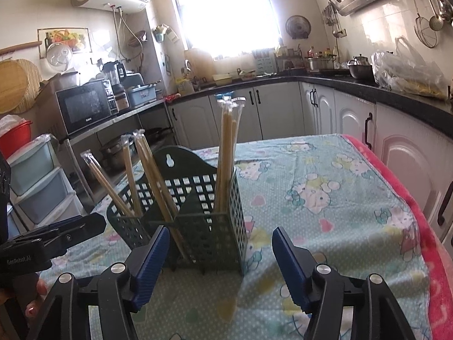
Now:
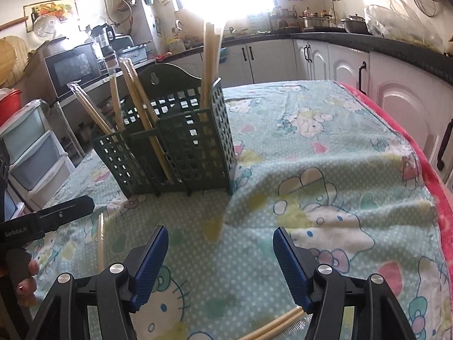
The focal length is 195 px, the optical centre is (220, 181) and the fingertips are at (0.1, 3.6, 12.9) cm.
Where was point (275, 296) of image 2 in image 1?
out of view
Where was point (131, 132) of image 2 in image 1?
[149, 219]
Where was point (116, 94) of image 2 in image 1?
[130, 166]
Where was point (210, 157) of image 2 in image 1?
[224, 248]
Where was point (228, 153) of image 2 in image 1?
[241, 240]
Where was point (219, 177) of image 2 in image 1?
[231, 262]
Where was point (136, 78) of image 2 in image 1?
[151, 157]
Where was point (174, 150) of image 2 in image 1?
[191, 239]
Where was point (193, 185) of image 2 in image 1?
[207, 266]
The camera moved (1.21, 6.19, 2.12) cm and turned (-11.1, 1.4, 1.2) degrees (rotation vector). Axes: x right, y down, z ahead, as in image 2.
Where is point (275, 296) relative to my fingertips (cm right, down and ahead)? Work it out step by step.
In image 1: out of view, so can't triangulate
Estimated depth ≈ 13.2 cm
Right of the camera ≈ 4.3 cm
Down from the camera ≈ 9.1 cm
Offset = (right, down, depth) - fingertips = (4.3, 9.1, 13.2) - (0.1, 3.6, 12.9) = (4.2, 5.5, 0.3) cm
Between the fingers? no
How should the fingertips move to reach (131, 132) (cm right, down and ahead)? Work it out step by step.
In image 1: (149, 219)
Lens distortion: too large to triangulate
Estimated depth ≈ 21.2 cm
Right of the camera ≈ -10.7 cm
Down from the camera ≈ -5.9 cm
Offset = (right, down, depth) - fingertips = (-10.7, -5.9, 21.2) - (0.1, 3.6, 12.9) = (-10.8, -9.5, 8.3) cm
Between the fingers? no
